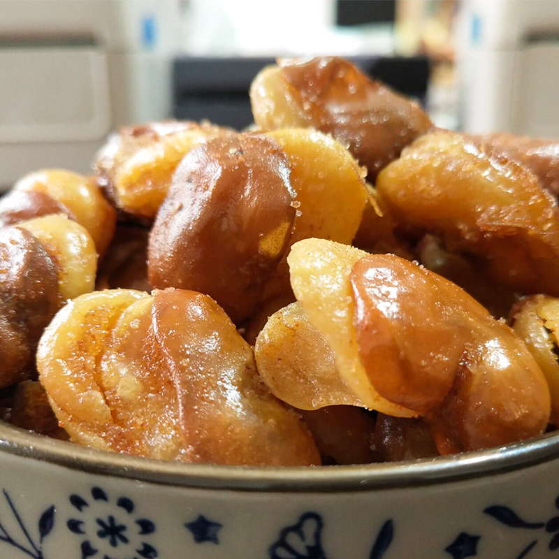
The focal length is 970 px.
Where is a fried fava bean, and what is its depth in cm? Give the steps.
Position in the image: (163, 381)
Opposite edges: (46, 333), (316, 453)
Span in pixels = √((316 − 46)² + (453 − 333)²) = 295 px
True span ≈ 2.4 cm
Distance from the camera = focal length × true span / span in pixels = 970 × 2.4 / 295 = 7.9 cm
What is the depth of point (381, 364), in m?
0.073
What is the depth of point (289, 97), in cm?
10.3
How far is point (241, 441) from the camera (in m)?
0.076
